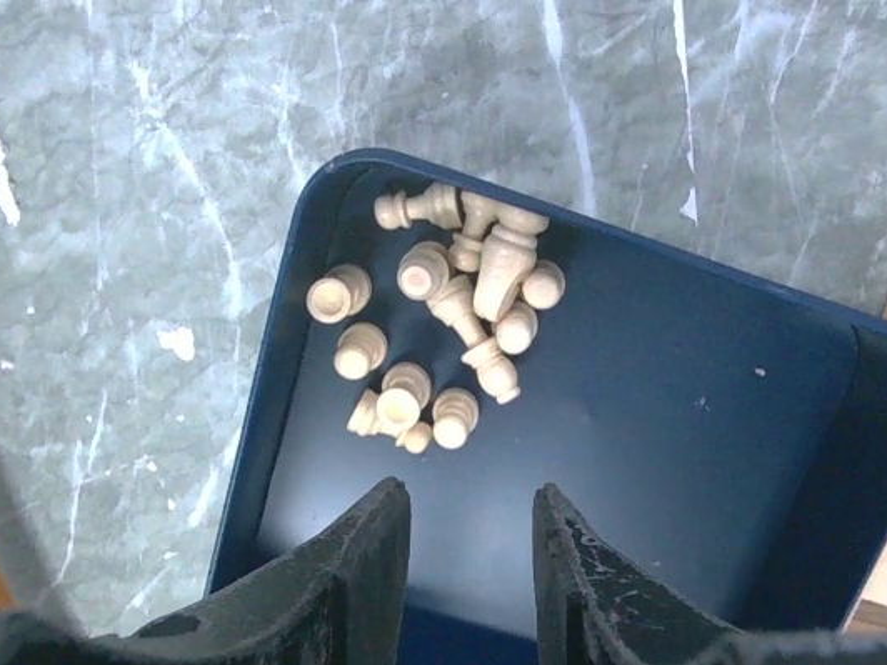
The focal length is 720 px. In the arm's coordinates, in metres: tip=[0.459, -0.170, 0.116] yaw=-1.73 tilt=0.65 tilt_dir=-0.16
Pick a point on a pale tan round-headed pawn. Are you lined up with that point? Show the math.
Pale tan round-headed pawn: pixel (456, 407)
Where the gripper would land if lowered vertically: (482, 395)
Error right in the picture ≈ -0.009 m
Error up in the picture ≈ -0.006 m
Picture right, in the arm's axes = (cos(yaw), sin(yaw)) = (cos(-1.73), sin(-1.73)) = (-0.159, -0.987)
Picture up, in the arm's axes = (-sin(yaw), cos(yaw)) = (0.987, -0.159)
Move = error right * picture right + error up * picture up = -0.009 * (-0.159, -0.987) + (-0.006) * (0.987, -0.159) = (-0.004, 0.010) m
Goal = tip + move = (0.459, -0.170) + (-0.004, 0.010) = (0.455, -0.160) m
Distance to move = sqrt((-0.004)^2 + 0.010^2) = 0.011 m
Lined up (within 0.02 m)? 0.011 < 0.02, so yes
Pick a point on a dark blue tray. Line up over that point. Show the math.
Dark blue tray: pixel (724, 412)
Where the gripper would land if lowered vertically: (482, 395)
Error right in the picture ≈ 0.084 m
Error up in the picture ≈ -0.009 m
Picture right, in the arm's axes = (cos(yaw), sin(yaw)) = (cos(-1.73), sin(-1.73)) = (-0.159, -0.987)
Picture up, in the arm's axes = (-sin(yaw), cos(yaw)) = (0.987, -0.159)
Move = error right * picture right + error up * picture up = 0.084 * (-0.159, -0.987) + (-0.009) * (0.987, -0.159) = (-0.022, -0.081) m
Goal = tip + move = (0.459, -0.170) + (-0.022, -0.081) = (0.437, -0.251) m
Distance to move = sqrt((-0.022)^2 + (-0.081)^2) = 0.084 m
Already lined up (within 0.02 m)? 0.084 >= 0.02, so no
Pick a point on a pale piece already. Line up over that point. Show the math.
Pale piece already: pixel (337, 295)
Where the gripper would land if lowered vertically: (482, 395)
Error right in the picture ≈ -0.044 m
Error up in the picture ≈ 0.032 m
Picture right, in the arm's axes = (cos(yaw), sin(yaw)) = (cos(-1.73), sin(-1.73)) = (-0.159, -0.987)
Picture up, in the arm's axes = (-sin(yaw), cos(yaw)) = (0.987, -0.159)
Move = error right * picture right + error up * picture up = -0.044 * (-0.159, -0.987) + 0.032 * (0.987, -0.159) = (0.039, 0.038) m
Goal = tip + move = (0.459, -0.170) + (0.039, 0.038) = (0.498, -0.132) m
Distance to move = sqrt(0.039^2 + 0.038^2) = 0.054 m
Already lined up (within 0.02 m)? 0.054 >= 0.02, so no
